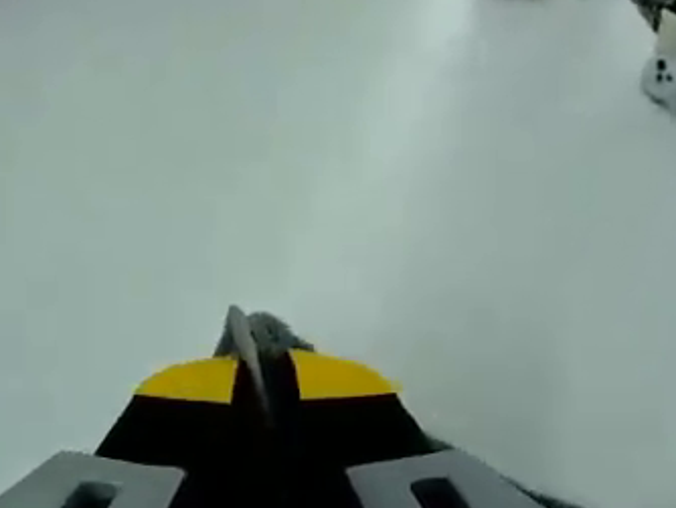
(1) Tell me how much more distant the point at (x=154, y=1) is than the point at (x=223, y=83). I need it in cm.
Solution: 9.6
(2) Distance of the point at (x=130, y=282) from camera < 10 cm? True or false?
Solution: False
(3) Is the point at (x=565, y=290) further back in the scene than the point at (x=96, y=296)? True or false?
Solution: True
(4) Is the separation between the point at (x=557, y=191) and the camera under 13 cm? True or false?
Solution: False
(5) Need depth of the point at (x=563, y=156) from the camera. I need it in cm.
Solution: 31.5
